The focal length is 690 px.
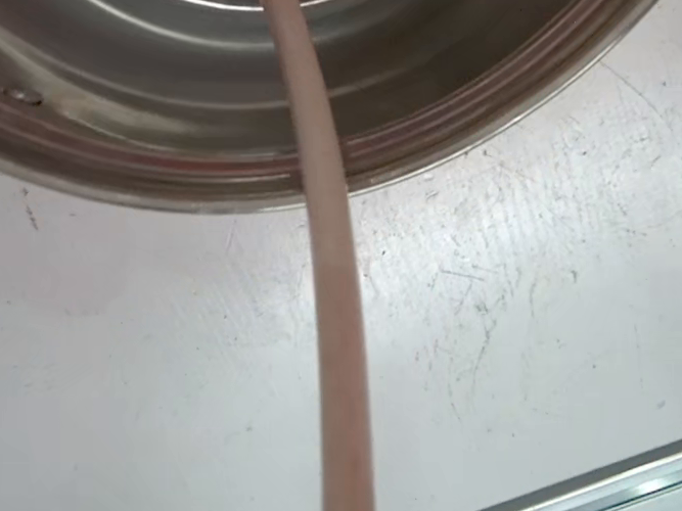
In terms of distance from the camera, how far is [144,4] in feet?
0.806

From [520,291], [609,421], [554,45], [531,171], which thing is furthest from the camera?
[609,421]

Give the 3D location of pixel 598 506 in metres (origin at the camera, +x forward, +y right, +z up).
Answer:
(0.367, 0.134, -0.120)

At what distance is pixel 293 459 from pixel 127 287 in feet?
0.382

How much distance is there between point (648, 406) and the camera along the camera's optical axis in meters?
0.345

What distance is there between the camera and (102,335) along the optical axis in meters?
0.325

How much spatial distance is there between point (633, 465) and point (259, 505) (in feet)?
0.626

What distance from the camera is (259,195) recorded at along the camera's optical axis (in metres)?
0.168

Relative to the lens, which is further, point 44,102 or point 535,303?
point 535,303

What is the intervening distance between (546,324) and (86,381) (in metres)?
0.219

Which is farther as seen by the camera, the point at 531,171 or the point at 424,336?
the point at 424,336

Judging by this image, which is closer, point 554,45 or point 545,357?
point 554,45

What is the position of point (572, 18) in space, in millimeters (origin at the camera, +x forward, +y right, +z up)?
(167, 58, 56)

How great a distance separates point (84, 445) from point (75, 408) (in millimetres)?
20

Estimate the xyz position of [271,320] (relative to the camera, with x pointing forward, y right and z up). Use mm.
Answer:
(324, -32, -27)

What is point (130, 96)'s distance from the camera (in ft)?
0.639

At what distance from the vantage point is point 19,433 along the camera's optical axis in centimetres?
34.6

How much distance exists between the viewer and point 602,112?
0.287 meters

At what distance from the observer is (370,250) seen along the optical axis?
0.312 m

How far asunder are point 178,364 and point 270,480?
3.02 inches

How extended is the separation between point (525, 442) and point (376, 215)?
0.137 m

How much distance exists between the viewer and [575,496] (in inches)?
14.18

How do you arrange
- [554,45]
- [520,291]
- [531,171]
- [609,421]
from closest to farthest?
[554,45], [531,171], [520,291], [609,421]
